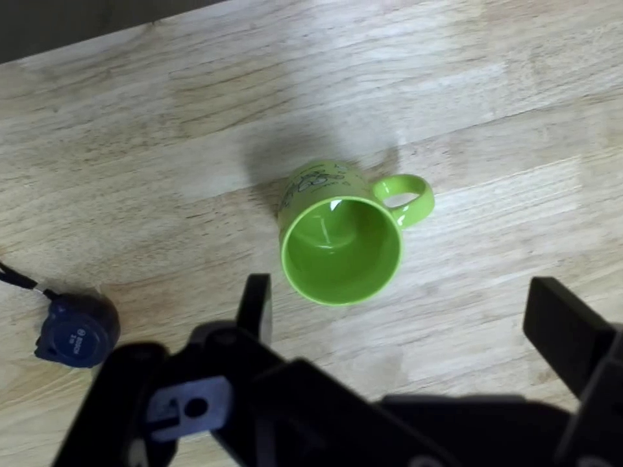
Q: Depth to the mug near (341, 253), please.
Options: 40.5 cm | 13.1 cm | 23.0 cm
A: 40.5 cm
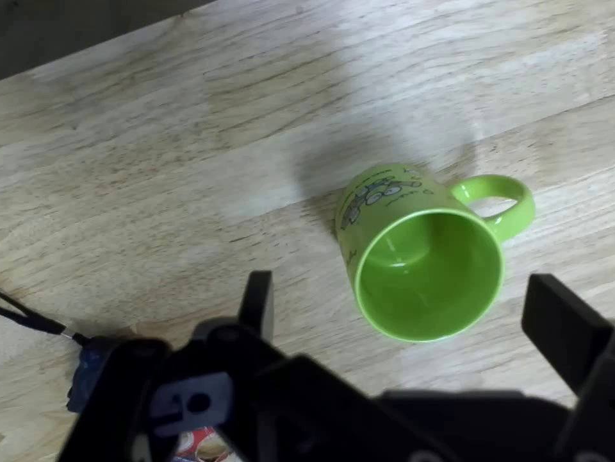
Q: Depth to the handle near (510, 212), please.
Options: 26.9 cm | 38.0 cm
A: 26.9 cm
